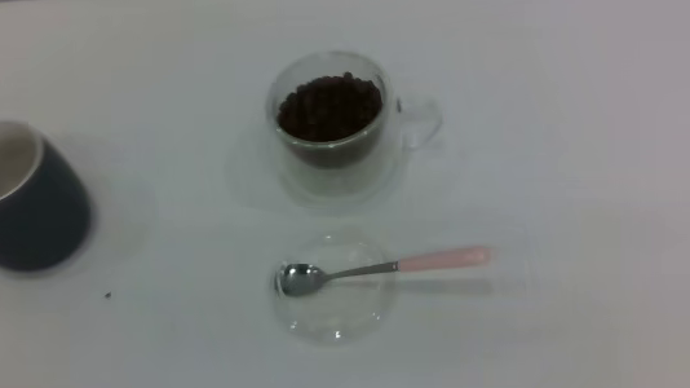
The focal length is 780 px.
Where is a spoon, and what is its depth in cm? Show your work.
Location: (297, 278)
Edges: (275, 281), (487, 261)
Size in the image = sqrt((487 - 275)^2 + (281 - 261)^2) = 213 px
Physical size ≈ 14.8 cm
Distance = focal length * physical size / size in the image = 780 * 14.8 / 213 = 54.2 cm
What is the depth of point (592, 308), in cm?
50.5
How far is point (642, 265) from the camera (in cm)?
51.4
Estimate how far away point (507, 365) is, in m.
0.50
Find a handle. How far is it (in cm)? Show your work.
Location: (467, 256)
Edges: (398, 267), (490, 254)
Size in the image = sqrt((490 - 398)^2 + (267 - 254)^2) = 93 px
Physical size ≈ 6.1 cm
Distance = focal length * physical size / size in the image = 780 * 6.1 / 93 = 51.2 cm
